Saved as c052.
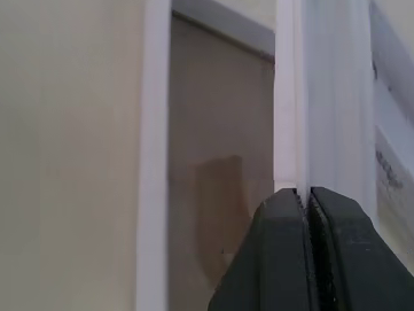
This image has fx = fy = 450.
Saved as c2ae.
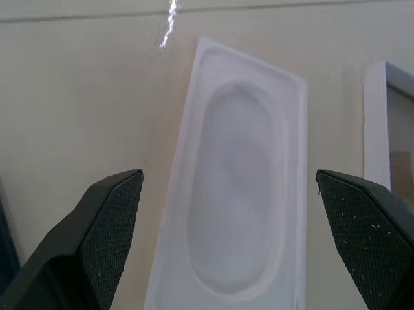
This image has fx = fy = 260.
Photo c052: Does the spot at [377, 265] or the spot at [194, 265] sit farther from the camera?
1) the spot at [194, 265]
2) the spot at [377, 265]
1) the spot at [194, 265]
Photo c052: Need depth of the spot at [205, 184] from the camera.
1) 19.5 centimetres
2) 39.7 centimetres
1) 19.5 centimetres
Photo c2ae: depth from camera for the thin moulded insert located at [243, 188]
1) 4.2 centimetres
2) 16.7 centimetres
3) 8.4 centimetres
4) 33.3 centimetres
2) 16.7 centimetres
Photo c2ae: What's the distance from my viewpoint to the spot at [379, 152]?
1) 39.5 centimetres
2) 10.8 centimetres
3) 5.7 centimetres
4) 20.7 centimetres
4) 20.7 centimetres
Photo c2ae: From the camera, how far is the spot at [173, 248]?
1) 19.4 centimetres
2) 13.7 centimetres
2) 13.7 centimetres
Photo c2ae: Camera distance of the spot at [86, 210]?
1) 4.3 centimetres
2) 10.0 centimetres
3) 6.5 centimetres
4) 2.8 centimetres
3) 6.5 centimetres
